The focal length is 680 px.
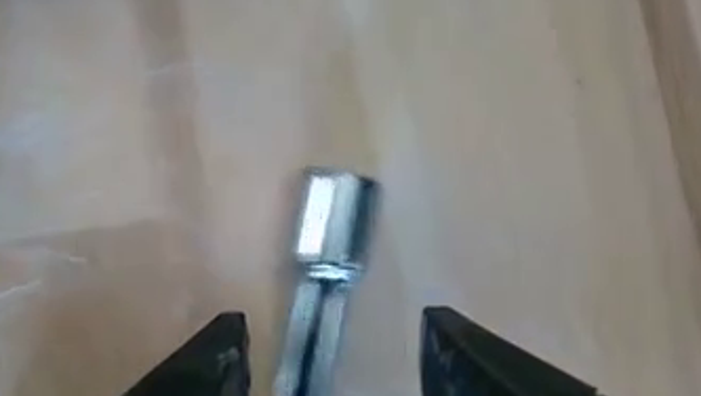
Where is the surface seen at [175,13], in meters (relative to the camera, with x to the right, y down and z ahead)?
(-0.037, -0.038, 0.140)

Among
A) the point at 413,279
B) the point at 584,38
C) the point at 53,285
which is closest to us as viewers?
the point at 53,285

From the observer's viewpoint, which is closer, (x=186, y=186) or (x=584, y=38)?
(x=186, y=186)

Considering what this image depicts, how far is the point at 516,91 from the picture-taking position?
16.1 cm

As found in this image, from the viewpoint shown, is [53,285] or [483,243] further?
[483,243]

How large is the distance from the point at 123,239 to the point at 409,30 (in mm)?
77

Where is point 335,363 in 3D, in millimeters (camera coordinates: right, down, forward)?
(-3, 33, 137)

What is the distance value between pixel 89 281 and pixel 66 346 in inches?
0.52

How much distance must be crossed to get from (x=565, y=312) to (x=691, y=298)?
3.3 centimetres

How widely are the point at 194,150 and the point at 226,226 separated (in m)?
0.017

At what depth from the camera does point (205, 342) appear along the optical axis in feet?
0.285

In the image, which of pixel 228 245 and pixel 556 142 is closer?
pixel 228 245

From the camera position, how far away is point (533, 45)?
16.4cm

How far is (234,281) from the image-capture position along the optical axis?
135 millimetres

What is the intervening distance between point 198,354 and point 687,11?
15.3 cm

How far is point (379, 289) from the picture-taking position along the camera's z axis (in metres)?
0.144

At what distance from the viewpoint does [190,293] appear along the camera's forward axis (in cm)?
13.2

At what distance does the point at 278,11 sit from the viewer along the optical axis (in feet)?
0.481

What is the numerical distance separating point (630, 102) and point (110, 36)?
0.120 meters

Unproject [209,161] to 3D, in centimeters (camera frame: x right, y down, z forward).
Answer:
(-2.9, -0.8, 13.7)

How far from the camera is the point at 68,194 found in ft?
0.419

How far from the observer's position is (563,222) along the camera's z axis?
0.159 metres

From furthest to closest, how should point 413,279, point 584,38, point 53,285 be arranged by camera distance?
point 584,38
point 413,279
point 53,285
